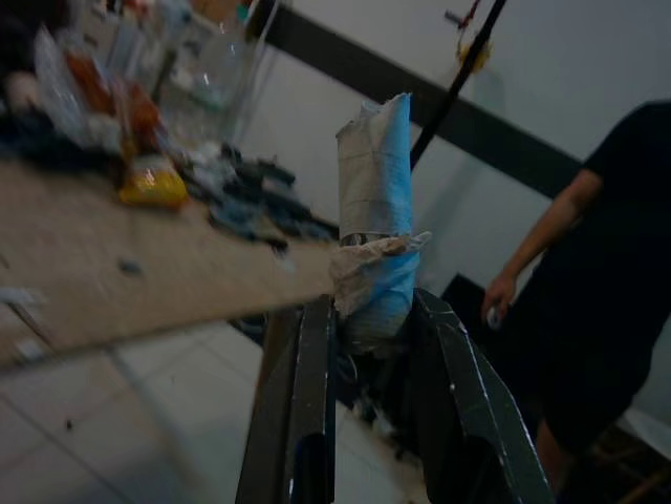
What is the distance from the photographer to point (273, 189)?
78.4 cm

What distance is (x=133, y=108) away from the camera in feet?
1.67

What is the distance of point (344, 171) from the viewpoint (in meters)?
0.10

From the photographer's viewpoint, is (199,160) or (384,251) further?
(199,160)

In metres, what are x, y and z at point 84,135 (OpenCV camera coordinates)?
(-0.270, -0.123, 0.460)

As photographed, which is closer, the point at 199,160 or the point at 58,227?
the point at 58,227

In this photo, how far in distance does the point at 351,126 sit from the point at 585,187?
3.866ft

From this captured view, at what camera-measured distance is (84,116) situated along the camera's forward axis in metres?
0.48

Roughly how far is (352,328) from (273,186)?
0.73 metres

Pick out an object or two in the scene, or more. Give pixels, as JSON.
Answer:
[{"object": "person", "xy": [597, 303]}]

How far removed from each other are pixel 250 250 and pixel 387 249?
50.0cm

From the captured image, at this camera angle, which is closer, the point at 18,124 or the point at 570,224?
the point at 18,124

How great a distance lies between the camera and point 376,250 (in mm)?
93

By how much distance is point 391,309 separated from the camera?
0.09 m

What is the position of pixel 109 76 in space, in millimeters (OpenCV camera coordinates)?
(-266, -204, 503)

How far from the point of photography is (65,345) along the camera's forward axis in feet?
0.93

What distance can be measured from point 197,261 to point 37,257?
6.11 inches

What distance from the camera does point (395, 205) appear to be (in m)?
0.10
